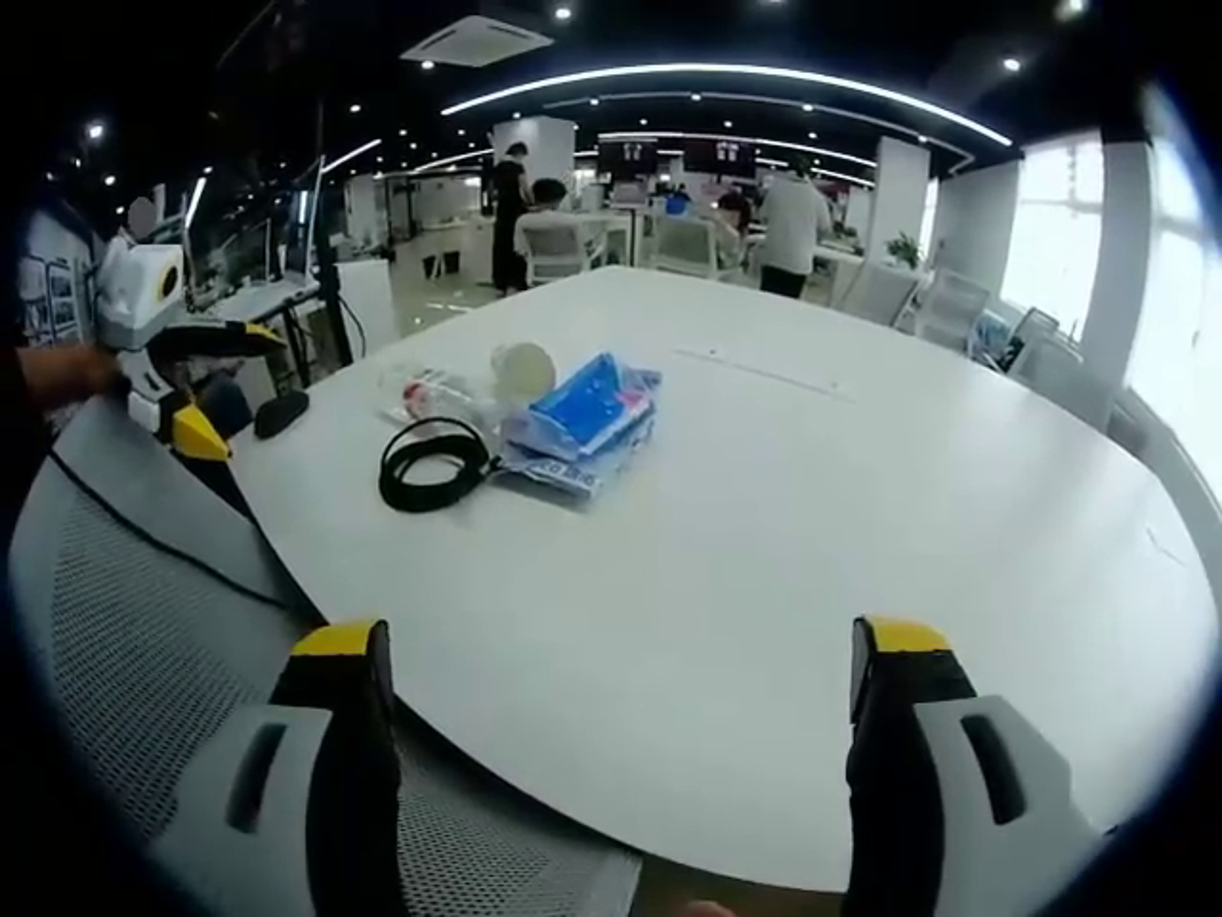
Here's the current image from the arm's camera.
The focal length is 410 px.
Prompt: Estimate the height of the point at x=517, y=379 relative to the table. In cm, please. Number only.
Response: 3.4

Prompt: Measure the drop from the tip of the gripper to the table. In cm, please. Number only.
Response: 11.1

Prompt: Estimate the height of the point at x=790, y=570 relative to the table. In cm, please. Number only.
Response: 0.0

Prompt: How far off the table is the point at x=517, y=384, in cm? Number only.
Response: 2.9

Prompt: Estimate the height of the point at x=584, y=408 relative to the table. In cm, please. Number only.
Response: 3.9

